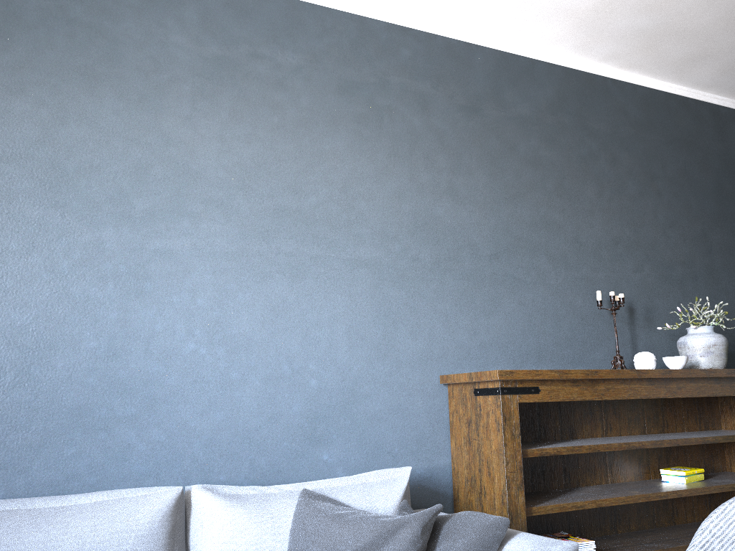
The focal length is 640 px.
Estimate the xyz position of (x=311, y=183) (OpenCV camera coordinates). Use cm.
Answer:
(-25, -46, 288)

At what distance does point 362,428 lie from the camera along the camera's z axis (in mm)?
2779

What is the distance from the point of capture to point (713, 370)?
3.09m

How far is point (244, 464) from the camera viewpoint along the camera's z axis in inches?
100

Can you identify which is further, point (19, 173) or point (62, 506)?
point (19, 173)

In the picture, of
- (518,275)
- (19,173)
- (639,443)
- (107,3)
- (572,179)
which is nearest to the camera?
(19,173)

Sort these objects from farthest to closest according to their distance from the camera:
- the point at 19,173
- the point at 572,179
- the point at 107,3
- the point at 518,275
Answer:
the point at 572,179 → the point at 518,275 → the point at 107,3 → the point at 19,173

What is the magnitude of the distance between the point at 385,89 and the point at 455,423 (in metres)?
1.65

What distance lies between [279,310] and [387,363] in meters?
0.56

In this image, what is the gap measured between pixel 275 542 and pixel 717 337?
2.49 m

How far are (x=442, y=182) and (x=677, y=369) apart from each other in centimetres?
143

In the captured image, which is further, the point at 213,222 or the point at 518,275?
the point at 518,275

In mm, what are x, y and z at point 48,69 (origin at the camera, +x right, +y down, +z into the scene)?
(-1248, -844, 2490)

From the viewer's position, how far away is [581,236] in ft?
11.6

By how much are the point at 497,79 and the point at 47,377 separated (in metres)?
2.64

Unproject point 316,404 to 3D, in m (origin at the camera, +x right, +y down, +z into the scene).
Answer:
(-0.22, 0.51, 2.71)

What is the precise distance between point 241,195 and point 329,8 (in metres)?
1.08

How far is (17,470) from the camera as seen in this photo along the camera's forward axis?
7.26ft

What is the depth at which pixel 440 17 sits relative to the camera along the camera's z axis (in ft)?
10.8

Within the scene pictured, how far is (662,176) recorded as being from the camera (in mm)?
3890

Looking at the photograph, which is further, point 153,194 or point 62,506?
point 153,194

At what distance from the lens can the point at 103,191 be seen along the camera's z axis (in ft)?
8.19

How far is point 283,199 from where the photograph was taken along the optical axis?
2.81 metres
